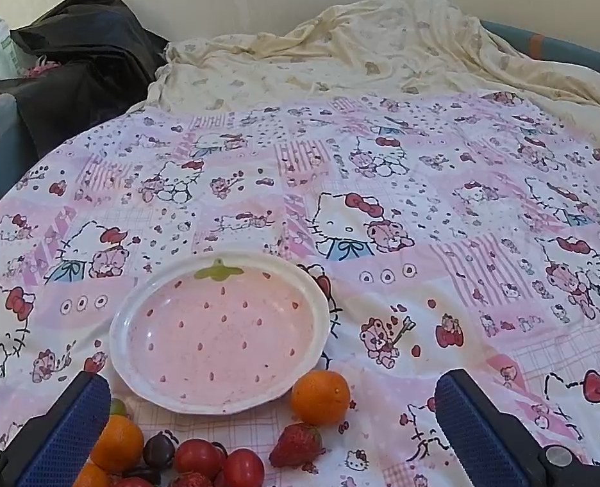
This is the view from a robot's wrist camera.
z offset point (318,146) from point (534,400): 391 millimeters.
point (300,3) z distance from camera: 1414 millimeters.
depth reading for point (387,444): 242 millimeters.
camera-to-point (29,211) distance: 472 millimeters.
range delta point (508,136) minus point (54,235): 224 millimeters.
